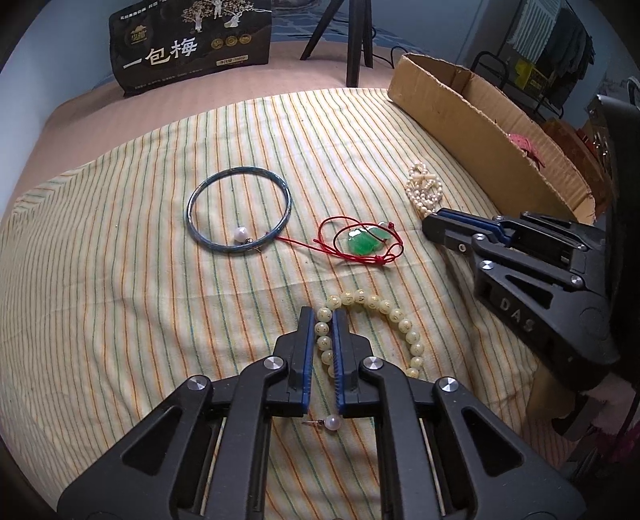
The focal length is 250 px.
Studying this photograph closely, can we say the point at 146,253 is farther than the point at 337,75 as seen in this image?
No

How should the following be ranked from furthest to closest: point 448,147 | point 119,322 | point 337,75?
point 337,75
point 448,147
point 119,322

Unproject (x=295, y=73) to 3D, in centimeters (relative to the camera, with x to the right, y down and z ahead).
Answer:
(-3.4, -24.0, 26.7)

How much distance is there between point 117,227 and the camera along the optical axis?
129mm

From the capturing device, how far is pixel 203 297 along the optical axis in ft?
0.394

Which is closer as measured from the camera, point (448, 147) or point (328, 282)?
point (328, 282)

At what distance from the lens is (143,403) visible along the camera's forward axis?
0.086 meters

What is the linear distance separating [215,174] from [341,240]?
0.332 ft

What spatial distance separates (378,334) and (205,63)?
0.380 m

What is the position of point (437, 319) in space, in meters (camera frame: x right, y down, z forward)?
(0.069, 0.040, 0.130)

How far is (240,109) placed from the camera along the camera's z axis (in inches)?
7.89

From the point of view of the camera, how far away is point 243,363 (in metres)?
0.108

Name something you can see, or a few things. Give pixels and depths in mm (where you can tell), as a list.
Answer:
- striped cloth (120,280): 114 mm
- bead bracelet (394,316)
- pearl earring (240,233): 137 mm
- green pendant (365,243): 147 mm

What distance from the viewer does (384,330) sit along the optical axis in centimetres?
12.5

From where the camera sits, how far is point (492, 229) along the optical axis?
0.124m

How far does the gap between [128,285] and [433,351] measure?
7.17 inches

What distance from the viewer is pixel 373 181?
17.3 cm

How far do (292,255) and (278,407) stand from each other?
87 millimetres
